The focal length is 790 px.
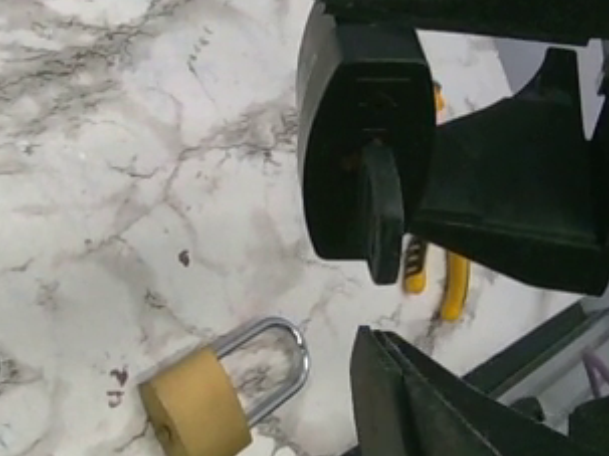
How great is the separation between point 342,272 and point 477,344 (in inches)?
5.92

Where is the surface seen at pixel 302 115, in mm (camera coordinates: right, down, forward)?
(-1, -26, 188)

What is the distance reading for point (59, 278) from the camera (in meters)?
0.37

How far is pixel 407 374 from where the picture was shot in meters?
0.12

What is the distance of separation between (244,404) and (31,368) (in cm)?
12.8

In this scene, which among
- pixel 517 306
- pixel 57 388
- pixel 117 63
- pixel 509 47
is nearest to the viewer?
pixel 57 388

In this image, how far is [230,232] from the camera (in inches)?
17.99

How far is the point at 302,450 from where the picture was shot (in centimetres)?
45.0

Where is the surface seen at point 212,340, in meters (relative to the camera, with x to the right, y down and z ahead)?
(-0.051, 0.061, 0.424)

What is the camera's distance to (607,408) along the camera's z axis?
483 millimetres

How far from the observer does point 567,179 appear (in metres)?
0.24

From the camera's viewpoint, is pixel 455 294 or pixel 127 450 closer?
pixel 127 450

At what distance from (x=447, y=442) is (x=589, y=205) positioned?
0.15 meters

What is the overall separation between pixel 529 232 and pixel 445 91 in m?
0.48

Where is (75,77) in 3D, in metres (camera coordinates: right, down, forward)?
(-0.121, -0.080, 0.407)

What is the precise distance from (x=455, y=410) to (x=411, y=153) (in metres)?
0.09

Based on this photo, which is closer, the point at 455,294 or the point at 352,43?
the point at 352,43

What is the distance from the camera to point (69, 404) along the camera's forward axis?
0.35 meters

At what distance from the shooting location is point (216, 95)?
1.576 feet

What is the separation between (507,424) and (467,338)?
516 millimetres

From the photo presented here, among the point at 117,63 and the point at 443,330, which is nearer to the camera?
the point at 117,63

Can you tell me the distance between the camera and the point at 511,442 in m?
0.09

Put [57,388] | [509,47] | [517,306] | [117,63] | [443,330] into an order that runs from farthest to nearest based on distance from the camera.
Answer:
[509,47]
[517,306]
[443,330]
[117,63]
[57,388]
